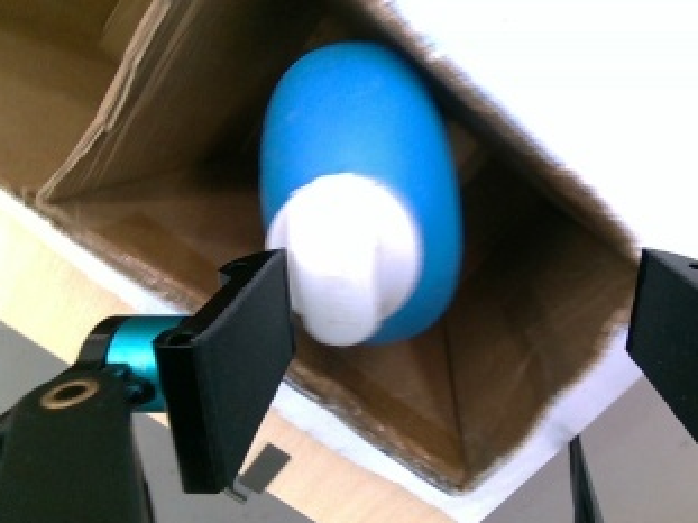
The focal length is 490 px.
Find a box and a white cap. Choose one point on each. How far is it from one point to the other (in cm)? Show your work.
Box: at (506, 315), depth ≈ 21.9 cm
White cap: at (362, 203), depth ≈ 9.8 cm
Offset across the image ≈ 6.1 cm
Depth offset = 21.9 − 9.8 = 12.1 cm
Total distance = √(offset across the image² + depth offset²) = √(6.1² + 12.1²) = 13.6 cm
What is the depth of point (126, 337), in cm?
7.9
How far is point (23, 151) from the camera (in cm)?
14.2
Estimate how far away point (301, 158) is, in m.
0.114
